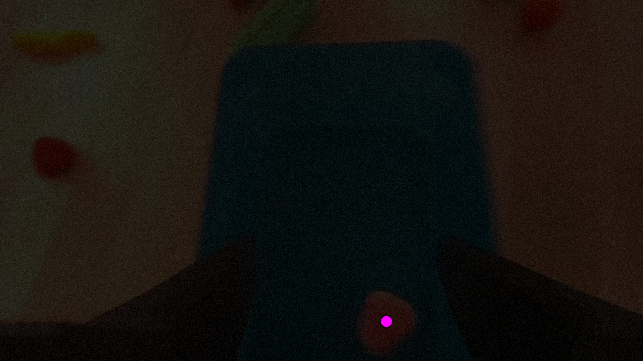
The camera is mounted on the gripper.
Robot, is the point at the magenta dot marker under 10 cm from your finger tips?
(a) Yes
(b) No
a
